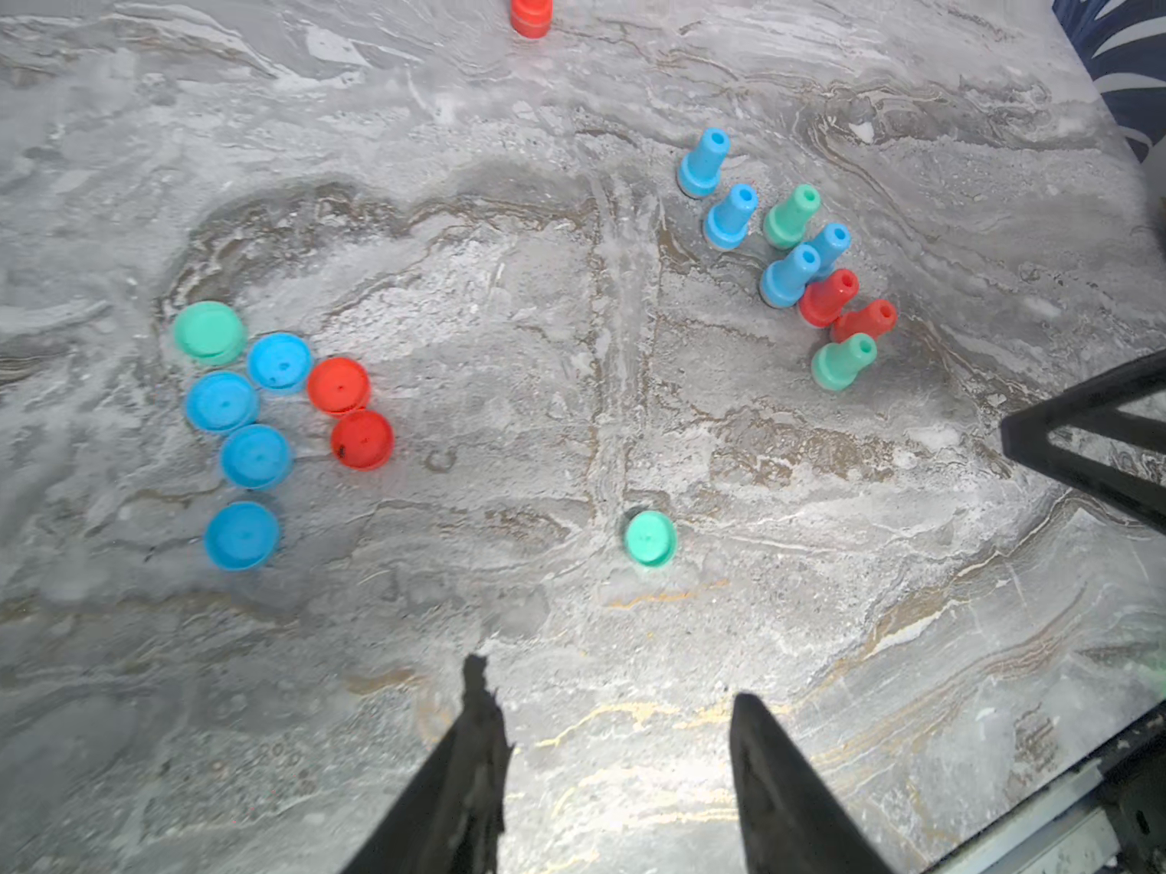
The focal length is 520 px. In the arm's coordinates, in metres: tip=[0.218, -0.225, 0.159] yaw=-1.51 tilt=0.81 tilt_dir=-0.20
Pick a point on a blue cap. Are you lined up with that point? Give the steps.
Blue cap: pixel (242, 534)
Going straight down, the gripper lands at: (530, 656)
Offset right in the picture ≈ -0.121 m
Offset up in the picture ≈ 0.046 m
Picture right, in the arm's axes = (cos(yaw), sin(yaw)) = (cos(-1.51), sin(-1.51)) = (0.061, -0.998)
Picture up, in the arm's axes = (-sin(yaw), cos(yaw)) = (0.998, 0.061)
Move = offset right * picture right + offset up * picture up = -0.121 * (0.061, -0.998) + 0.046 * (0.998, 0.061) = (0.039, 0.124) m
New position = tip + move = (0.218, -0.225) + (0.039, 0.124) = (0.257, -0.101) m
Distance to move = sqrt(0.039^2 + 0.124^2) = 0.130 m
Lined up (within 0.02 m)? 0.130 >= 0.02, so no
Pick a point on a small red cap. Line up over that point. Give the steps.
Small red cap: pixel (365, 432)
Going straight down, the gripper lands at: (530, 656)
Offset right in the picture ≈ -0.079 m
Offset up in the picture ≈ 0.090 m
Picture right, in the arm's axes = (cos(yaw), sin(yaw)) = (cos(-1.51), sin(-1.51)) = (0.061, -0.998)
Picture up, in the arm's axes = (-sin(yaw), cos(yaw)) = (0.998, 0.061)
Move = offset right * picture right + offset up * picture up = -0.079 * (0.061, -0.998) + 0.090 * (0.998, 0.061) = (0.085, 0.084) m
New position = tip + move = (0.218, -0.225) + (0.085, 0.084) = (0.303, -0.141) m
Distance to move = sqrt(0.085^2 + 0.084^2) = 0.120 m
Already lined up (within 0.02 m)? 0.120 >= 0.02, so no
